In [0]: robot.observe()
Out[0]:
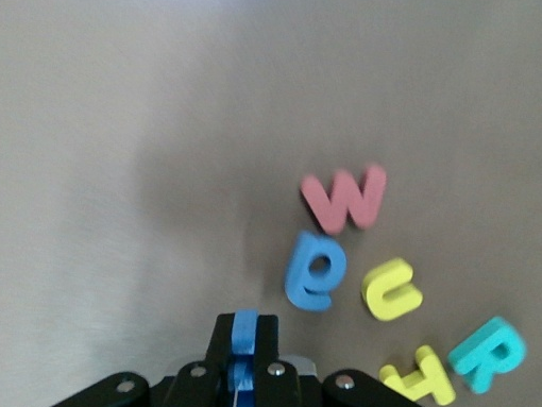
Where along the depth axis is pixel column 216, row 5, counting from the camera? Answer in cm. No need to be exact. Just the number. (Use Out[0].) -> 15
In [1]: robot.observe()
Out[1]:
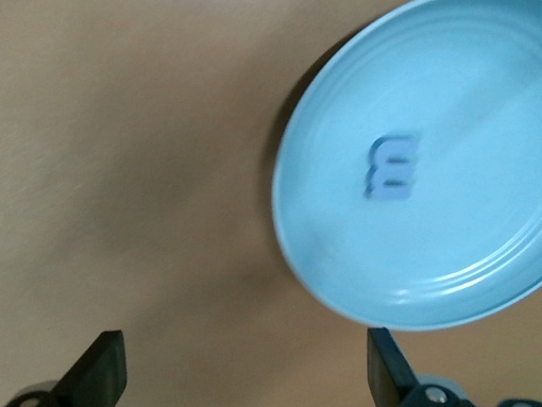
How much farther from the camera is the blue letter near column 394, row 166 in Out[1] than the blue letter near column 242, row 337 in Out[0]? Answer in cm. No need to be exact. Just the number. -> 8
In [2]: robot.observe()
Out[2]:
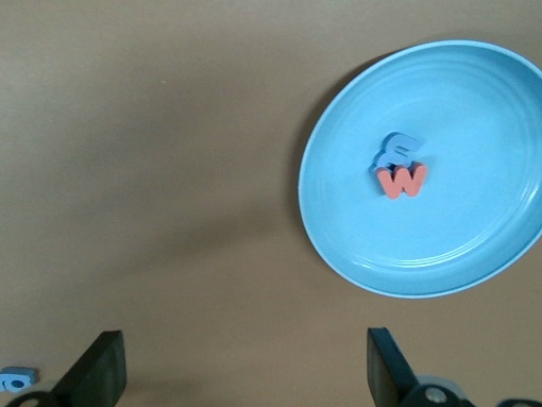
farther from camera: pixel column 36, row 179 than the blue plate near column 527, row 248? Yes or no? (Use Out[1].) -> no
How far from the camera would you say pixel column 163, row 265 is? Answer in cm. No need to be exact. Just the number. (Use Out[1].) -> 26
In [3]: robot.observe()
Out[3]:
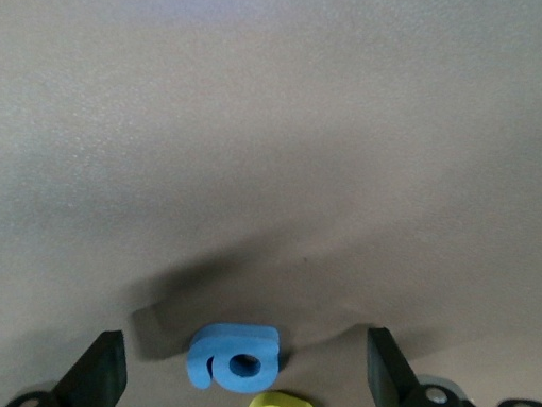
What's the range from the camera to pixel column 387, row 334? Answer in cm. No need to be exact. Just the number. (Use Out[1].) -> 14
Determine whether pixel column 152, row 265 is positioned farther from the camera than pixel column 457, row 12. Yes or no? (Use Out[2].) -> yes
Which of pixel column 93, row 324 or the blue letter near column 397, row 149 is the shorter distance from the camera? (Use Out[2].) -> blue letter near column 397, row 149
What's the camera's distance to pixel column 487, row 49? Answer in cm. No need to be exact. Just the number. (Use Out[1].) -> 21
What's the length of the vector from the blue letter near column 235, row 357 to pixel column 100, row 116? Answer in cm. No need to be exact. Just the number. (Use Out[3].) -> 10
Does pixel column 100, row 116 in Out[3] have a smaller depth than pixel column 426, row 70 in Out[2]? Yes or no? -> yes
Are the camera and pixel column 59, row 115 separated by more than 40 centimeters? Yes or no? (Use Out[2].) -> no
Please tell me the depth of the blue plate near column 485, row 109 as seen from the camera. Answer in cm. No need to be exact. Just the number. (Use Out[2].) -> 29
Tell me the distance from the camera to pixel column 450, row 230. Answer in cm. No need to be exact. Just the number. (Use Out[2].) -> 33
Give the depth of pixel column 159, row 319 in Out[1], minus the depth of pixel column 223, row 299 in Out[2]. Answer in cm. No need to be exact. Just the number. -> -9
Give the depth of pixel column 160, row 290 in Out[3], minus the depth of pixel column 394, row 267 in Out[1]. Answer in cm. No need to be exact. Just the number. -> -11
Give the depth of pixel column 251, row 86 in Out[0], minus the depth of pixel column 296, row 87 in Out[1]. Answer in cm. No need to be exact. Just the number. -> -5
